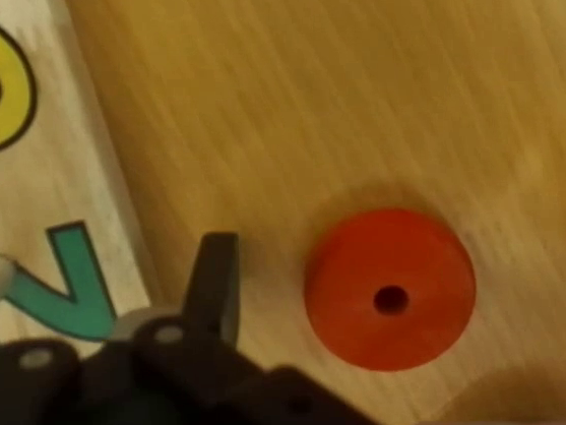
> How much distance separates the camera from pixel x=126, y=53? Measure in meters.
0.15 m
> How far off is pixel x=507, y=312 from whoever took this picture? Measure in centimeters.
17 cm
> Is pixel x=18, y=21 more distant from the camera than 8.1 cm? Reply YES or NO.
YES
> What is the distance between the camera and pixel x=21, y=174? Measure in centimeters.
15 cm
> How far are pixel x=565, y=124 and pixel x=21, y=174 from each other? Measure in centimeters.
11 cm
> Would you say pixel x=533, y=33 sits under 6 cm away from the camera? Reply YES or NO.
NO
